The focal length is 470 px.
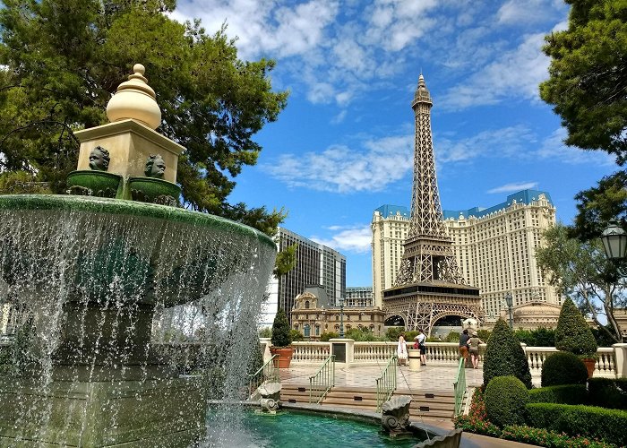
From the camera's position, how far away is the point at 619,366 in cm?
1734

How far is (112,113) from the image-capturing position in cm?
701

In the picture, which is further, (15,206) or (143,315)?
(143,315)

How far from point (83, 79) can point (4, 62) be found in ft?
8.10

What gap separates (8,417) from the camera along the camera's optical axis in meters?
5.22

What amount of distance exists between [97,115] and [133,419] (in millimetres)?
10070

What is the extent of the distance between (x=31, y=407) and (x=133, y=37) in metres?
11.8

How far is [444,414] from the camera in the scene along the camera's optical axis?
38.5ft

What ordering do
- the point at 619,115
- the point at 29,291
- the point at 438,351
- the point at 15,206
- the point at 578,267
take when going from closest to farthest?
the point at 15,206
the point at 29,291
the point at 619,115
the point at 438,351
the point at 578,267

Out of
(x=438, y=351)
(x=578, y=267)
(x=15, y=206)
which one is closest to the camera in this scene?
(x=15, y=206)

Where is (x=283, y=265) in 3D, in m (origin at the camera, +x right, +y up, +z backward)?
(-1.17, -1.62, -18.23)

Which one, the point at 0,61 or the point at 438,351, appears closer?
the point at 0,61

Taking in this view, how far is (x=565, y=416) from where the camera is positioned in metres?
8.98

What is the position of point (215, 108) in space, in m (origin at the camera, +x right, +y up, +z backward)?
(-3.38, 3.96, -16.11)

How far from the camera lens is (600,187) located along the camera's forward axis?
12805mm

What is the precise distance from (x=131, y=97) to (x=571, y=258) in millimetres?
43918

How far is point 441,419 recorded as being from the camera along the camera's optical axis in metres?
11.4

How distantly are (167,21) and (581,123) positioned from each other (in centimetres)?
1307

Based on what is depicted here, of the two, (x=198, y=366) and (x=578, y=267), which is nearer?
(x=198, y=366)

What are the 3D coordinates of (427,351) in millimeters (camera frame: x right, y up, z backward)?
(6522, -7289, -26719)

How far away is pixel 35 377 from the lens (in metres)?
5.52

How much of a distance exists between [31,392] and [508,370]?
9887 millimetres

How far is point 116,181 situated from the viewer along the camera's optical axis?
6.32m
